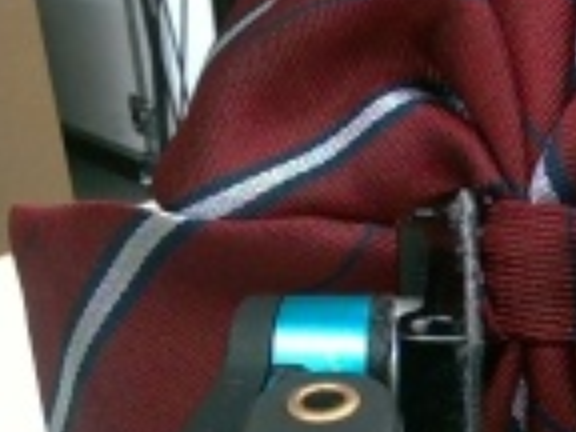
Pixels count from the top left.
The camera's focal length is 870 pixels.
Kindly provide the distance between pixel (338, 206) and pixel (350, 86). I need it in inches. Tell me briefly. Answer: The distance is about 0.8 inches.
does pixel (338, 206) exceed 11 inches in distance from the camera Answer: no
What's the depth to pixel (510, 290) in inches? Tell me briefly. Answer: Roughly 4.2 inches.
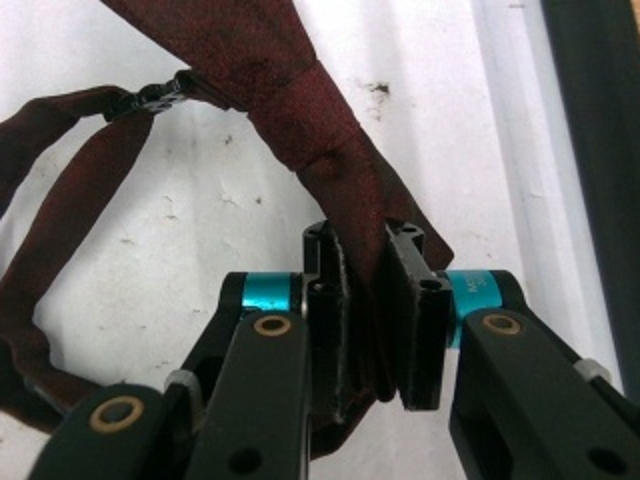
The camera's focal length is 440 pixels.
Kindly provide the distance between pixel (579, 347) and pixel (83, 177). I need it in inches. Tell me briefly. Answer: The distance is about 6.0 inches.
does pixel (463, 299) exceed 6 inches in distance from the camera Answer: no
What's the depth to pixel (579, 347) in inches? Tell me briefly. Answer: Roughly 5.2 inches.
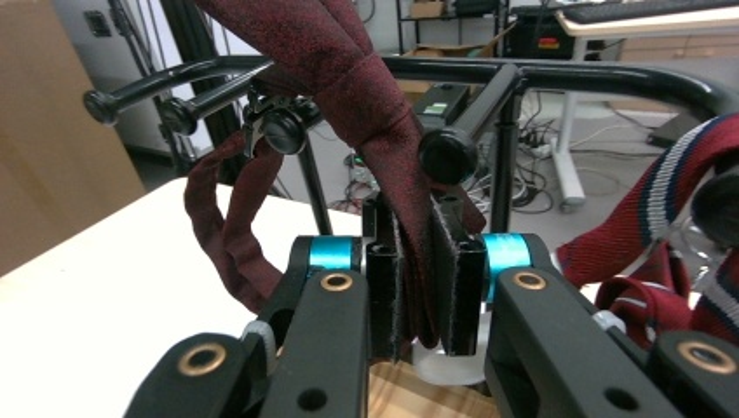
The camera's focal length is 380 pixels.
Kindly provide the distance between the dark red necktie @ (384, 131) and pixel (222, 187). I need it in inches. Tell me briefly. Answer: The distance is about 18.7 inches.
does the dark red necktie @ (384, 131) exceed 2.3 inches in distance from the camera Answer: yes
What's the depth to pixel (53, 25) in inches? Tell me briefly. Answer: Roughly 54.6 inches.
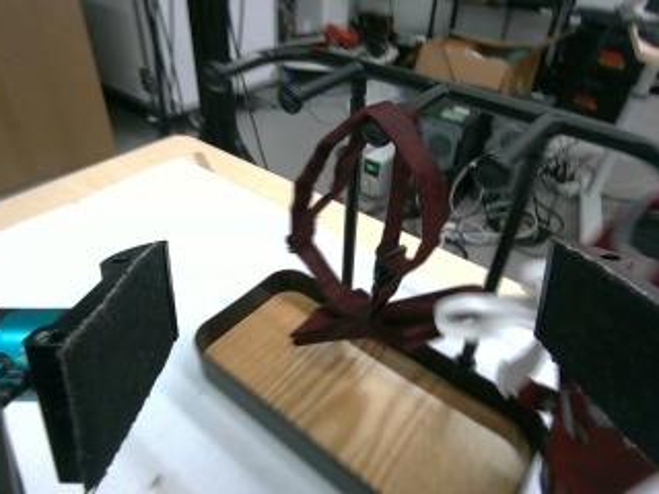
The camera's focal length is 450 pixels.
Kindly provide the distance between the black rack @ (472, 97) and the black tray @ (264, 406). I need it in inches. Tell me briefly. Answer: The distance is about 7.4 inches.
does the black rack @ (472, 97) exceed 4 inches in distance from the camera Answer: yes
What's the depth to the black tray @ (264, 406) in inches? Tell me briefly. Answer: Roughly 9.8 inches.
